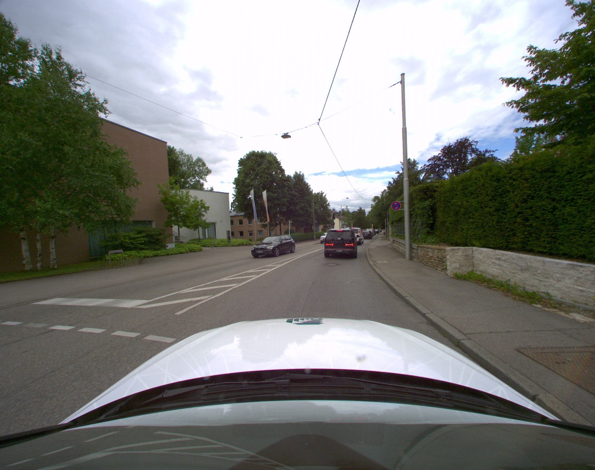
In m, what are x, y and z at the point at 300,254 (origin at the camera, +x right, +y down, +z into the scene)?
(-0.11, 1.38, 14.77)

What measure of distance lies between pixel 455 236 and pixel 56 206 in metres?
15.4

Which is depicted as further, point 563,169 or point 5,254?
point 5,254

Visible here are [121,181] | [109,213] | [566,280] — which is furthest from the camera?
[121,181]

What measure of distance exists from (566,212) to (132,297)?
31.9ft

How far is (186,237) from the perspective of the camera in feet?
92.5

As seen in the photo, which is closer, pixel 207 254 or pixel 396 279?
pixel 396 279

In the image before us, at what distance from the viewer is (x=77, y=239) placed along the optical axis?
47.8ft

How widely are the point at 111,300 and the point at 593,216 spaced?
1008 cm

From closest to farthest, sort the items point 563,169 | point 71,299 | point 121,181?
point 563,169 < point 71,299 < point 121,181

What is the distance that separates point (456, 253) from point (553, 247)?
2.24 metres

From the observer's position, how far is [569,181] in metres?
4.27

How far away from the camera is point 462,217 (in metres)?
7.36

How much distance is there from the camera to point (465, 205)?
7235mm

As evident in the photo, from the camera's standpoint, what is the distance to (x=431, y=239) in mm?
9066

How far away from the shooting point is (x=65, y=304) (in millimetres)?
5369

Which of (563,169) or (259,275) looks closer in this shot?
(563,169)

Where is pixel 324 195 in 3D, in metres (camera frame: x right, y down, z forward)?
(5.36, -8.78, 52.48)

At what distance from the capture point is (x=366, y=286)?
21.0 ft

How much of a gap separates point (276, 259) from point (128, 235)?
430 inches

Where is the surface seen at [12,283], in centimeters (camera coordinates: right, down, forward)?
(-1054, 181, 812)

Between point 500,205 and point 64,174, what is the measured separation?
635 inches

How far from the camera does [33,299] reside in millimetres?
5954
